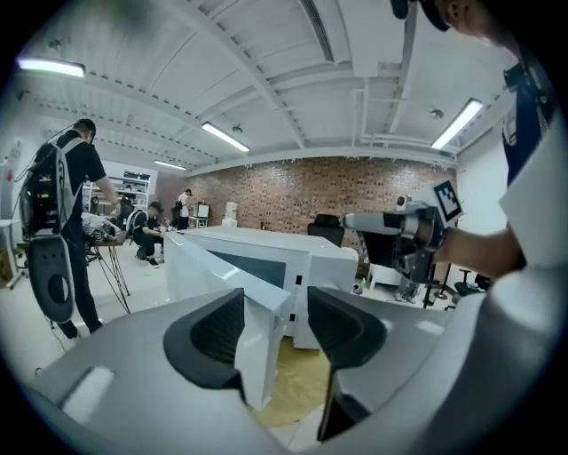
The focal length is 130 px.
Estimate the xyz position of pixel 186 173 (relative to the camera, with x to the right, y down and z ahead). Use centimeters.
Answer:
(-383.7, -214.8, 466.9)

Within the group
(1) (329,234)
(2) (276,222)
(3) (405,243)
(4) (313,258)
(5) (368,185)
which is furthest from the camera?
(2) (276,222)

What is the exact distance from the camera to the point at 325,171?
8.820 feet

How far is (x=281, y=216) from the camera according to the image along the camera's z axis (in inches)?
123.13

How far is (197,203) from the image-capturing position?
14.528 feet

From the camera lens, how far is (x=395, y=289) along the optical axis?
1.883m

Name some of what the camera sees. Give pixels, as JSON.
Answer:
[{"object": "door", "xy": [213, 272]}]

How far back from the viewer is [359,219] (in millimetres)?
177

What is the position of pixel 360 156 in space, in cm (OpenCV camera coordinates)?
(166.2, -143.2, 236.2)

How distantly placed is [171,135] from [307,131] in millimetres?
3419

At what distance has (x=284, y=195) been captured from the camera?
10.170 feet

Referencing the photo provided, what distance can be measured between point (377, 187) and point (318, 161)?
1.360m

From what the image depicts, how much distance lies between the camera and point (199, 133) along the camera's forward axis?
8.641ft

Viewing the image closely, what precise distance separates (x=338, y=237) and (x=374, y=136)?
1900 millimetres

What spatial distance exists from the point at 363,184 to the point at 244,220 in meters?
2.985

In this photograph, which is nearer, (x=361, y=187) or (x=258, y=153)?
(x=361, y=187)

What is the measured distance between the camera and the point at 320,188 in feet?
8.990
